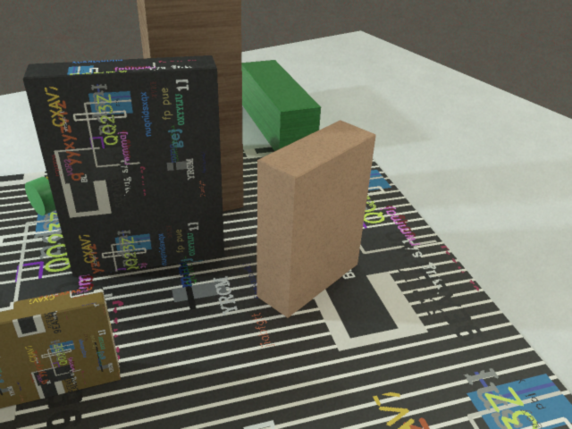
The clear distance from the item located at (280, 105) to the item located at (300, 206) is 15.6 cm.
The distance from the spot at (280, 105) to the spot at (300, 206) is 24.5 cm.
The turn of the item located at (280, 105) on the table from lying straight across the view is 70°.
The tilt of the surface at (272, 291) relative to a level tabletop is 90°.
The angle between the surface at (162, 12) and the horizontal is 90°.
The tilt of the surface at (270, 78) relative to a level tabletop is 0°.
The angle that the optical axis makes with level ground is 35°.
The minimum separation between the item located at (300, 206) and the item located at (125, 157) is 5.1 cm.
